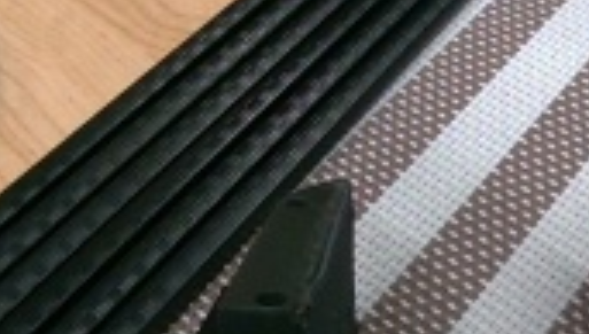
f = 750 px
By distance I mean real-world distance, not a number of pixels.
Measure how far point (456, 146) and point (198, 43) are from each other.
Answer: 0.051 metres.
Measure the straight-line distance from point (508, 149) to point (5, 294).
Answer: 0.081 metres.
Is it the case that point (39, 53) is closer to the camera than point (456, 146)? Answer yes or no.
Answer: No.
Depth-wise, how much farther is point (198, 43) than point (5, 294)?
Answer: 0.024 metres.
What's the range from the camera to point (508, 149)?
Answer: 0.123 metres.
